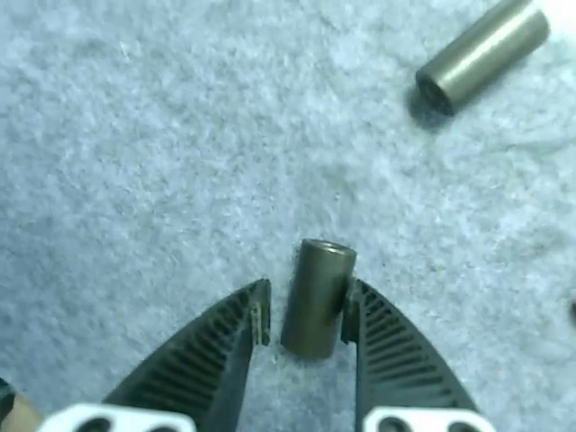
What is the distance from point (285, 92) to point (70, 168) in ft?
0.266

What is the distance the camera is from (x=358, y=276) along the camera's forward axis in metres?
0.135

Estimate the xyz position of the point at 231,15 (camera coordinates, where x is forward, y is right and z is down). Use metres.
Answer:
(0.135, -0.022, -0.067)

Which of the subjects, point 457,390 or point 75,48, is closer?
point 457,390

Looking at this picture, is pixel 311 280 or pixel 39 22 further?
pixel 39 22

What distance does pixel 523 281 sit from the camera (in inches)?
5.11

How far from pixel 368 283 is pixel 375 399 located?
0.058 metres

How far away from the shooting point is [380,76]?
0.131 metres

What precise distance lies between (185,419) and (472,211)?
103 millimetres

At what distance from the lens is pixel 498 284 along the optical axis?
0.131 meters

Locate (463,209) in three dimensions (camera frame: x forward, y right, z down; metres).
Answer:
(0.131, 0.053, -0.002)

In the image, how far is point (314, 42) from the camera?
5.23 inches

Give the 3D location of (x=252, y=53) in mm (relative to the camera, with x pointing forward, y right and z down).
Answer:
(135, -15, -54)

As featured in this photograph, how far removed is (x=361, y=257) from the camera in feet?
0.443

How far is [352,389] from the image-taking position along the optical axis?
138 millimetres

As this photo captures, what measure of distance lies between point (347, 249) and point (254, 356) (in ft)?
0.166

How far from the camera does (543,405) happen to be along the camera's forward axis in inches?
5.16

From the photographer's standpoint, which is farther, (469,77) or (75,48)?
(75,48)

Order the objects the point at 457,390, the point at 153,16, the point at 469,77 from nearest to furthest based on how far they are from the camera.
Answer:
the point at 457,390
the point at 469,77
the point at 153,16

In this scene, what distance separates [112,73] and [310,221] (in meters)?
0.086

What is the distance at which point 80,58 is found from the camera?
142mm

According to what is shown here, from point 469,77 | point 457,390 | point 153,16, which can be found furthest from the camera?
point 153,16

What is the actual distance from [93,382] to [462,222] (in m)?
0.141
